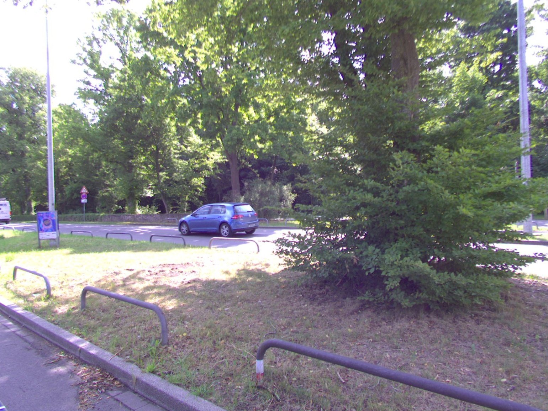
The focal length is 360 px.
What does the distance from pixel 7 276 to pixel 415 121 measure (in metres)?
7.68

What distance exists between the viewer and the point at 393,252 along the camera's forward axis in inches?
161

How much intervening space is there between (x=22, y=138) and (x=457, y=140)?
59.4m

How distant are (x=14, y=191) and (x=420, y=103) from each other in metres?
64.2

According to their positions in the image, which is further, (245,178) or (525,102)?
(245,178)

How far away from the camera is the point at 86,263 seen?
8.05 meters

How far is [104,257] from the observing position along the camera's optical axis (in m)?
8.90

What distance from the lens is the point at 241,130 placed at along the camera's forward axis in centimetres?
2446

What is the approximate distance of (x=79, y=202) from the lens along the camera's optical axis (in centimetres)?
4205

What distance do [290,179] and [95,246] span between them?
31.7m

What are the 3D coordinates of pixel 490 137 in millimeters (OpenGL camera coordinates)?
(2764, 849, -4742)

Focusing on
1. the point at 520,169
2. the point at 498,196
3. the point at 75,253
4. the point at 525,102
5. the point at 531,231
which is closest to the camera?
the point at 498,196

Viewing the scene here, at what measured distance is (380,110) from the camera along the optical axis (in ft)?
14.8

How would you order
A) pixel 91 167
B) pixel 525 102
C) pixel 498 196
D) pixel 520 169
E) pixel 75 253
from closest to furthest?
pixel 498 196 → pixel 520 169 → pixel 75 253 → pixel 525 102 → pixel 91 167

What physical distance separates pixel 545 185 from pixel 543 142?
471mm

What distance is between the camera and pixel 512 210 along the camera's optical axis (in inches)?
142

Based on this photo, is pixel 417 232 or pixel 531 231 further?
pixel 531 231

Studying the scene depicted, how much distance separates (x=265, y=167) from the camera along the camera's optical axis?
1759 inches

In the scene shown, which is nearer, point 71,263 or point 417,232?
point 417,232

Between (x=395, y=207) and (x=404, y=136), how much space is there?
1111 millimetres

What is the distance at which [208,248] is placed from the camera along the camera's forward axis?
35.7 ft

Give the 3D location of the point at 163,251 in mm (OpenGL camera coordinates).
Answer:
(-3058, -1240, -9592)

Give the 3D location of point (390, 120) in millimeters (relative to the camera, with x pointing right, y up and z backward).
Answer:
(1467, 1050, -4607)
